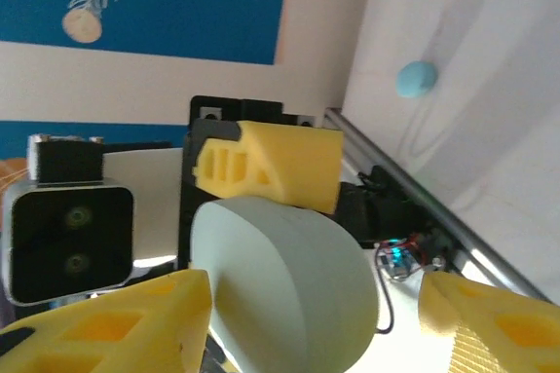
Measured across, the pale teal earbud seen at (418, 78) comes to 2.1 in.
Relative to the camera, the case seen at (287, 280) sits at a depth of 3.0 in.
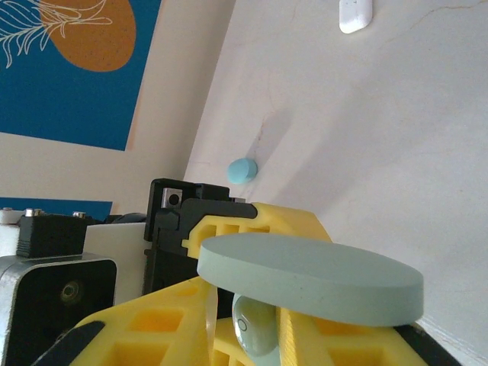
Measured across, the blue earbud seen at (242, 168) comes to 2.2 in.
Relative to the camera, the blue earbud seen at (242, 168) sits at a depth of 20.7 in.
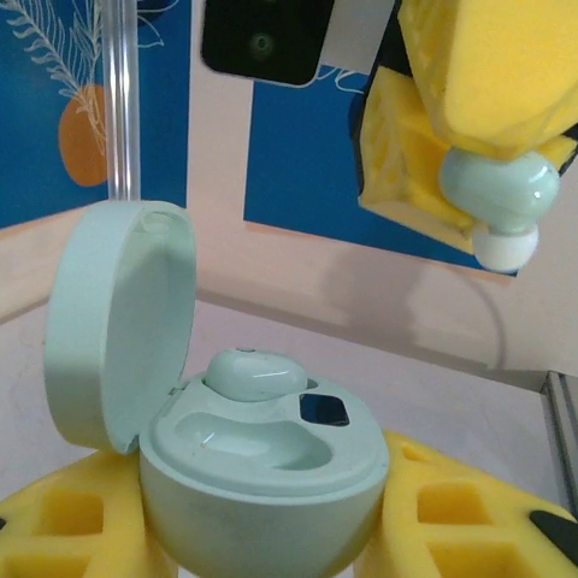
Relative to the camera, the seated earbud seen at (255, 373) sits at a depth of 3.6 in.
